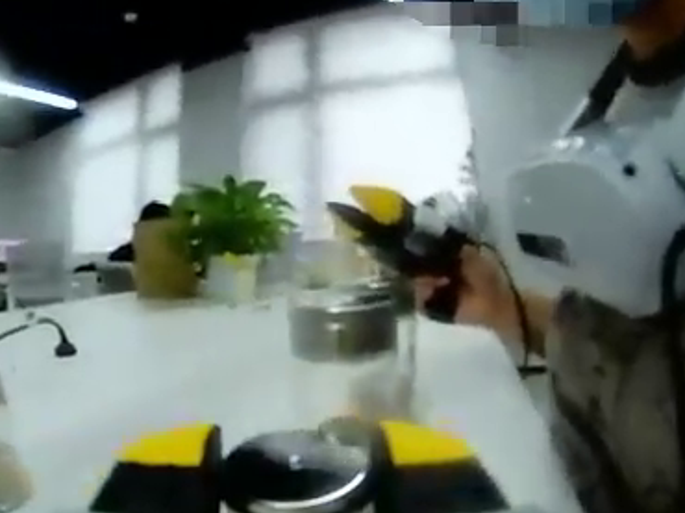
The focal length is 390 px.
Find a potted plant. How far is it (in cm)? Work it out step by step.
Position in the image: (237, 223)
Edge pixels: (191, 254), (289, 214)
Apparent size = sqrt((289 - 191)^2 + (254 - 214)^2) = 106 px
True size ≈ 31.6 cm
Depth = focal length * true size / apparent size = 390 * 31.6 / 106 = 116.3 cm
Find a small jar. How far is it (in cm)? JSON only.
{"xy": [12, 487], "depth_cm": 15.2}
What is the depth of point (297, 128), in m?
2.834
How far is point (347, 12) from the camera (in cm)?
259.4
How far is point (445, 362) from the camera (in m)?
0.446
